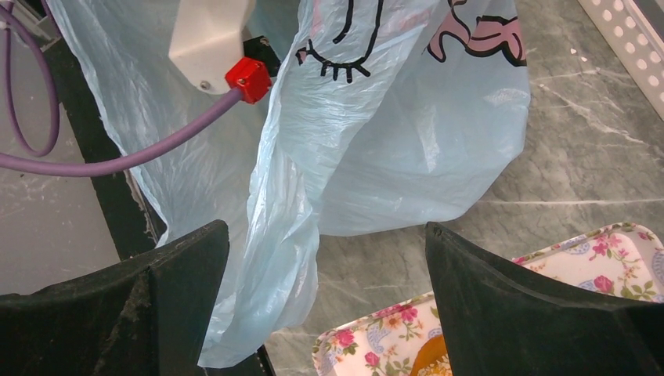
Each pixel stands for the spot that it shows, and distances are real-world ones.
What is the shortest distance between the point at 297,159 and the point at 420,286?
19.3 centimetres

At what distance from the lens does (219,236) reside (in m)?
0.137

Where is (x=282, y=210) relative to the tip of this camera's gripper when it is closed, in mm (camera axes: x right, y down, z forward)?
(-22, -7, 18)

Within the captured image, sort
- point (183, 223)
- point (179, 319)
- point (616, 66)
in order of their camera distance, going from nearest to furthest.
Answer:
point (179, 319)
point (183, 223)
point (616, 66)

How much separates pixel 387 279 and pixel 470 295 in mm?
222

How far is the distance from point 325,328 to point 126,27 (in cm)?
29.7

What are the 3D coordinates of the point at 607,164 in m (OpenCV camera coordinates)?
(0.218, -0.018, 0.273)

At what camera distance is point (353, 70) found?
159 mm

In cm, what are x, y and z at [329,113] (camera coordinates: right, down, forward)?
(-0.4, -3.6, 16.8)

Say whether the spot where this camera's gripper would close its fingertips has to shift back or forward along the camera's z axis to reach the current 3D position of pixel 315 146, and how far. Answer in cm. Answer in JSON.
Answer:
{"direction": "forward", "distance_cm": 2.4}

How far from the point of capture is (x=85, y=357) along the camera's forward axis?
0.066 meters

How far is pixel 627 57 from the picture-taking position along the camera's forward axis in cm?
25.6

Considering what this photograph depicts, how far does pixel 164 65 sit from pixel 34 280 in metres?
0.346

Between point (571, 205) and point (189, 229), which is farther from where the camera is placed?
point (571, 205)

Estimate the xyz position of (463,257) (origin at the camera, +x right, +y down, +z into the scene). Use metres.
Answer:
(0.038, 0.021, 0.102)

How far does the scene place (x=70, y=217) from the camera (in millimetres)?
390

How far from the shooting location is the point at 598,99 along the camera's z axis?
0.899 feet

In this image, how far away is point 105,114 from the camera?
0.218 metres

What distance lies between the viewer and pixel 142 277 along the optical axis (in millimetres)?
85

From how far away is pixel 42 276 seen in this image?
0.401 m

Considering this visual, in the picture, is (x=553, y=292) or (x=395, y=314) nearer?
(x=553, y=292)

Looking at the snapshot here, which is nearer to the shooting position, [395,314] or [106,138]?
[395,314]

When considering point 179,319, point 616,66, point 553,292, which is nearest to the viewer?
point 553,292

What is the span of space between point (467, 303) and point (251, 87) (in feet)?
0.508

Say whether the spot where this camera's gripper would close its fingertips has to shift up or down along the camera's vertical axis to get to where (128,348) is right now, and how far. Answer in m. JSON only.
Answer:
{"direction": "down", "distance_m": 0.019}

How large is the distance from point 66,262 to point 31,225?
0.221 feet

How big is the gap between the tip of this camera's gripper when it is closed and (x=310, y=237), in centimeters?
2.9
